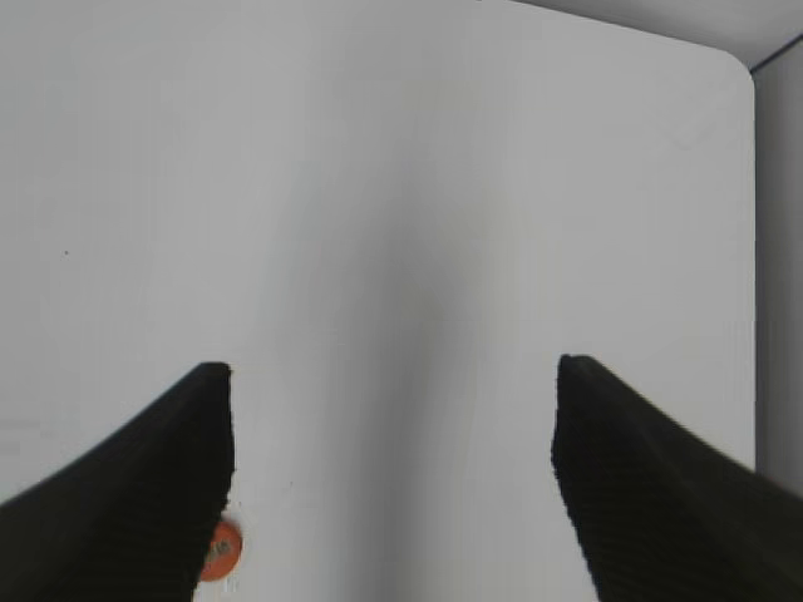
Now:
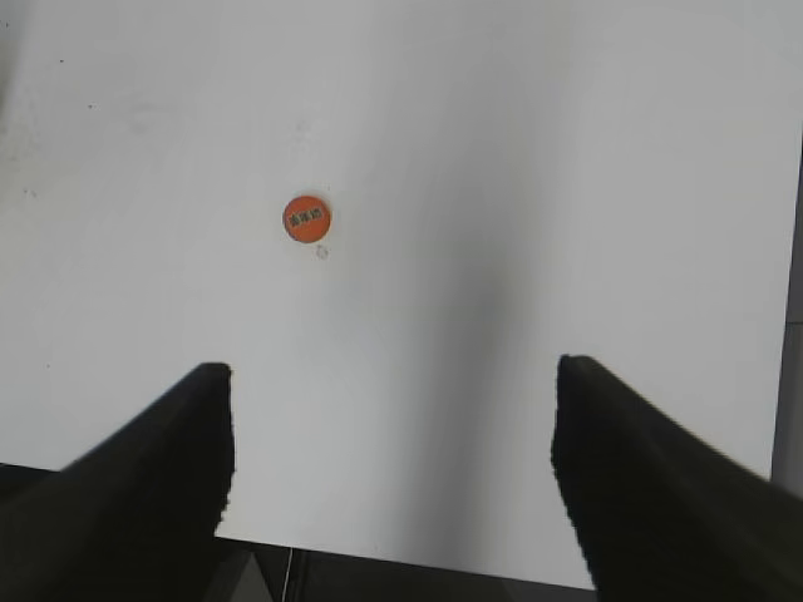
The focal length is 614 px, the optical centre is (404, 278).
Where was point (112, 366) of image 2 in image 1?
out of view
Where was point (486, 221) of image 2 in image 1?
[430, 522]
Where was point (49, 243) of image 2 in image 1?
out of view
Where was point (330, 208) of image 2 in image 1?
[239, 523]
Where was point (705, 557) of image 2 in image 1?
on the gripper
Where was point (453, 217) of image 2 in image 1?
[391, 520]
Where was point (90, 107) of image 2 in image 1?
out of view
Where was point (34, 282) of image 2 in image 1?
out of view
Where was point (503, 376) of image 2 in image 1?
out of view
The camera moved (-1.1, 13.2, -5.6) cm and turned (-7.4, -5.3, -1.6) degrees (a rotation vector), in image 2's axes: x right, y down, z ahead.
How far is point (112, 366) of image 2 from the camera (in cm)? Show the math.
In image 1: out of view, so can't triangulate
Depth ~ 39.4 cm
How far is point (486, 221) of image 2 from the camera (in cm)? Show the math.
In image 1: (430, 522)
Lens distortion: small
Corrected for the turn = (430, 522) rotated by (7.4, 5.3, 1.6) degrees = (480, 437)
Parallax in y = 437 - 221 = 216 px
Pixels from centre = 437 - 278 = 159 px
Depth = (focal length * move down - pixels from centre * move ahead) / parallax = (614 * 13.2 - 159 * (-5.6)) / 216 = (8104.8 - (-890.4)) / 216 = 8995.2 / 216 = 41.6 cm
